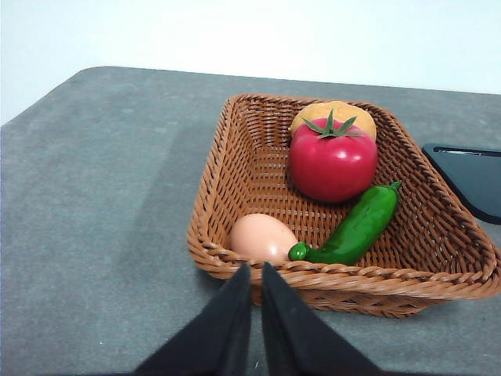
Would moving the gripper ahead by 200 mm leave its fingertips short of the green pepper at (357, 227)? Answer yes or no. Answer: no
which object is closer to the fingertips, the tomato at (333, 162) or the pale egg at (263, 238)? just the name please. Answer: the pale egg
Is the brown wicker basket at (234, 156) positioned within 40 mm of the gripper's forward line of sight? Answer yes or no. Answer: yes
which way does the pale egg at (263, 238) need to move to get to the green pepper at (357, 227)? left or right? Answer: right
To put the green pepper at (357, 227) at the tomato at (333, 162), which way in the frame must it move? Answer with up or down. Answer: up
